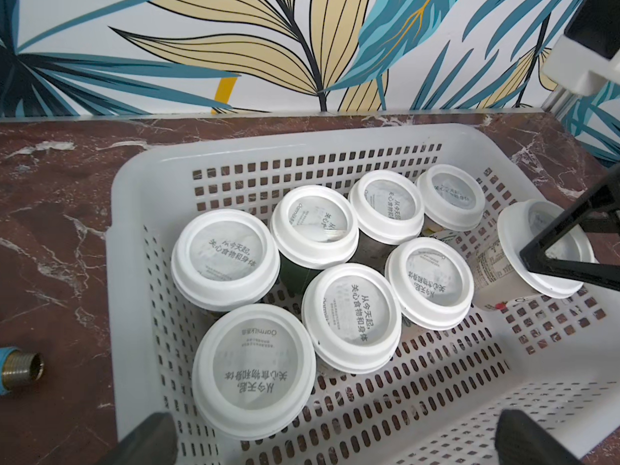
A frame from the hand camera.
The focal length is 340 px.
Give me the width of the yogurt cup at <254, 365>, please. About 69 millimeters.
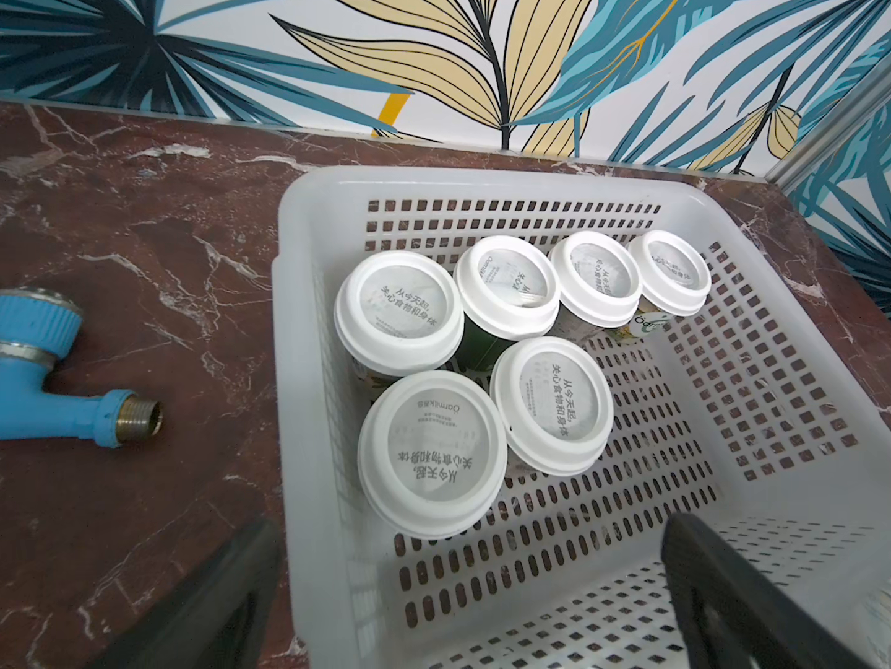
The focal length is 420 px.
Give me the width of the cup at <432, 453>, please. About 68 millimeters.
